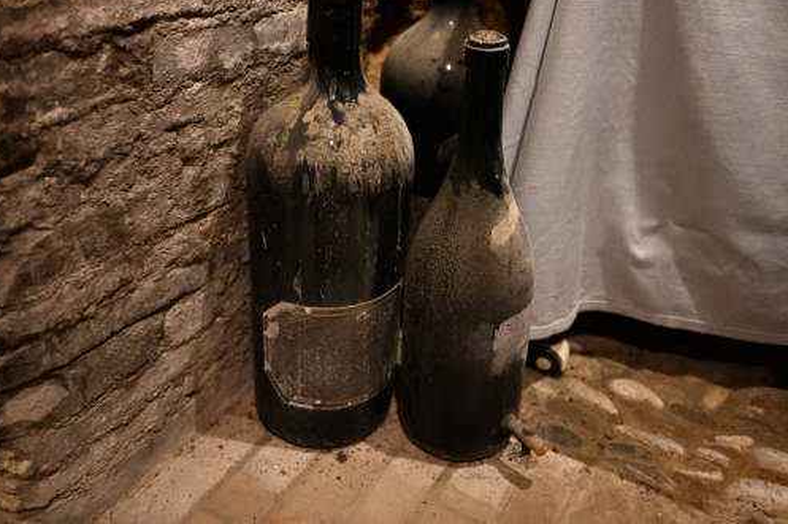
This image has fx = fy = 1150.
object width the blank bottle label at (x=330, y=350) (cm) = 13.9
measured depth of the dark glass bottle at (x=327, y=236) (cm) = 113.9
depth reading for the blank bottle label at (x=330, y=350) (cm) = 118.9
